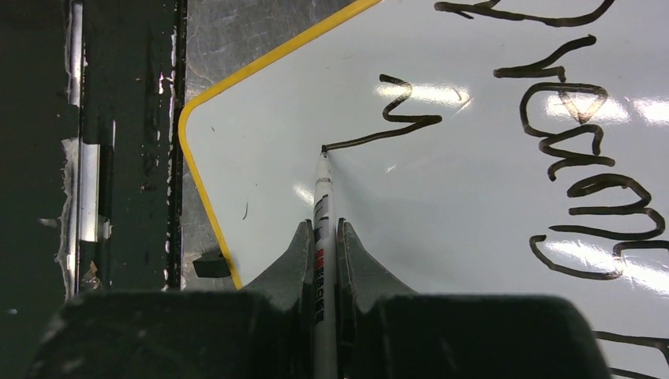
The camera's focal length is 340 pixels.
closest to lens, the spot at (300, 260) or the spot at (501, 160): The spot at (300, 260)
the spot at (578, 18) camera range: 13.3 centimetres
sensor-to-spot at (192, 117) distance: 22.3 centimetres
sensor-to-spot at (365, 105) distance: 17.5 centimetres
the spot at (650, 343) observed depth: 14.8 centimetres
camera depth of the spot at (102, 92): 24.1 centimetres
